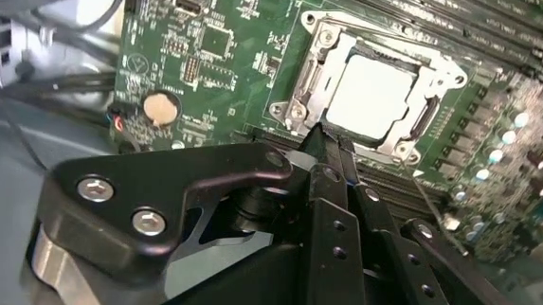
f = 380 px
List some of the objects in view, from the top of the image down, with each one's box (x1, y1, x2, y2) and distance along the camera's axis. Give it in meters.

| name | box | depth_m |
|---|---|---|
| black cable | [10, 15, 118, 67] | 0.233 |
| black cable | [0, 72, 116, 98] | 0.234 |
| black cable | [4, 82, 114, 100] | 0.237 |
| black cable | [11, 97, 108, 132] | 0.252 |
| black cable | [118, 128, 142, 152] | 0.239 |

